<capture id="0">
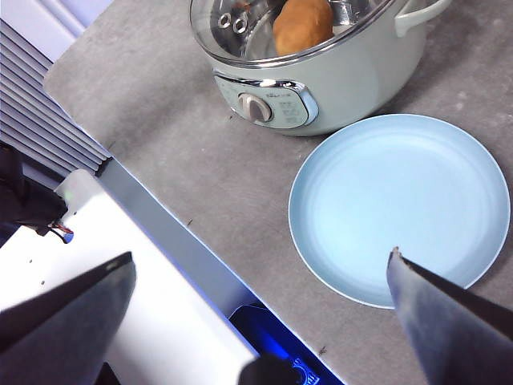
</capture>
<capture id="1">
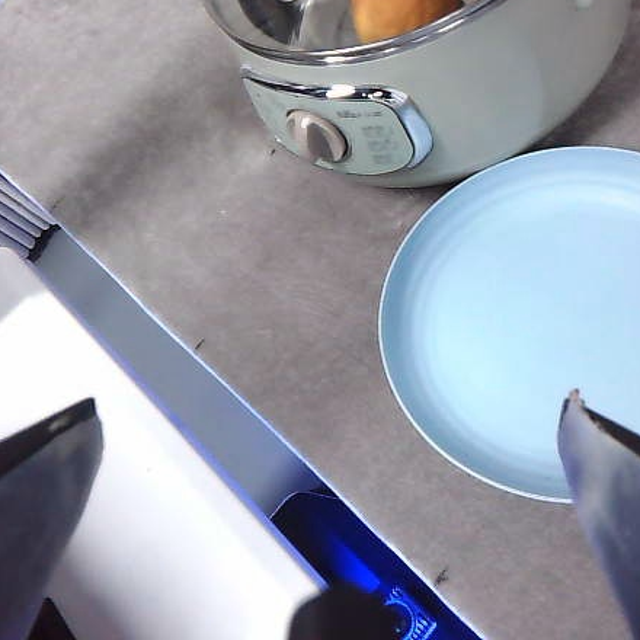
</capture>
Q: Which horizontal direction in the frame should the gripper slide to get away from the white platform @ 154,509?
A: Right
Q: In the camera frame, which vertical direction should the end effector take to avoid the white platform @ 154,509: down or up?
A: Up
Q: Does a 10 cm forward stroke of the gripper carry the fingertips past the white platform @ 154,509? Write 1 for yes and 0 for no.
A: 0
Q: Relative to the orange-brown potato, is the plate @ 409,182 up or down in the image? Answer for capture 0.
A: Down
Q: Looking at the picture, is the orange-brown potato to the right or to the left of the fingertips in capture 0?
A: Right
